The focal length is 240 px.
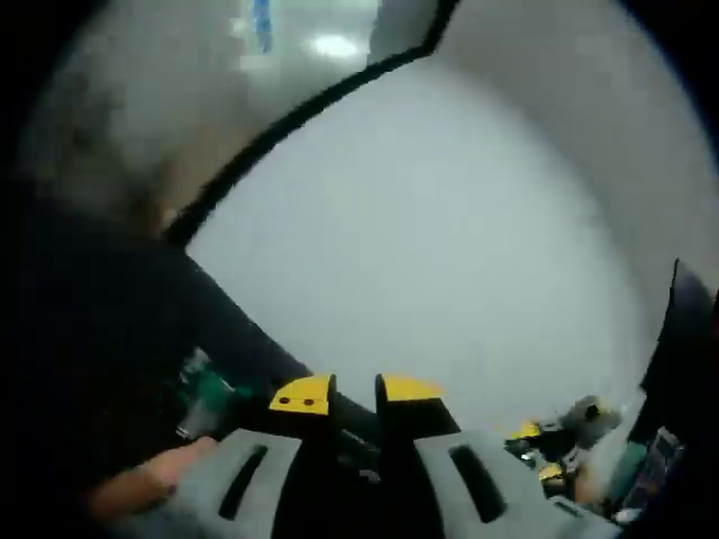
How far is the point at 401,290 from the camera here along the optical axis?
67.9 centimetres

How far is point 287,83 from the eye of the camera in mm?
631

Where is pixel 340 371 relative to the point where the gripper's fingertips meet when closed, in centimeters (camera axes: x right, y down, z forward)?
(-6.1, 23.4, 49.8)

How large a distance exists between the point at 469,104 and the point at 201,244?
1.258 m

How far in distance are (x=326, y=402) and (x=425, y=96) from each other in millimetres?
1138

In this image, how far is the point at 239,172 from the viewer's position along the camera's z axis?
669mm

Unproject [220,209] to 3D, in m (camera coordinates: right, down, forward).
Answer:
(-0.453, -0.190, 0.640)

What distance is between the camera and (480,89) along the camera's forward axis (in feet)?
2.968

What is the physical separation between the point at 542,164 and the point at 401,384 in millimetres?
1332

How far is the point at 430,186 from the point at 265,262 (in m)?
0.576

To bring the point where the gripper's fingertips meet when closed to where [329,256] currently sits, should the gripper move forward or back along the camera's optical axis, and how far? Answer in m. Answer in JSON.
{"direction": "forward", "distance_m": 0.543}

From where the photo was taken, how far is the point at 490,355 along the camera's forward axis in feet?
2.225

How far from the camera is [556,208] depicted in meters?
0.843

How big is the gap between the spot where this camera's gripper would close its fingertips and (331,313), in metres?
0.532

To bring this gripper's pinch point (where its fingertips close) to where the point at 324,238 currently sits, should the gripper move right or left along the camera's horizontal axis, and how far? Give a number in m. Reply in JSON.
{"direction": "left", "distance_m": 0.111}

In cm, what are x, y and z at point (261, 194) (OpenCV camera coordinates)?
(-31.7, -23.1, 66.4)

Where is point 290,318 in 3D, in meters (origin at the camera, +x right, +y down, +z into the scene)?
(-0.203, 0.135, 0.628)

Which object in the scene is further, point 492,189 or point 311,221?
point 492,189

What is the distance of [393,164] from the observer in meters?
0.738

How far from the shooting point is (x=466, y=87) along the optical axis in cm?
88.7

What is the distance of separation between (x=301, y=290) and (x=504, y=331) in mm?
680

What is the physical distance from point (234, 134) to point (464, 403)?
1.207 metres

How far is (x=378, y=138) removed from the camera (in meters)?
0.747
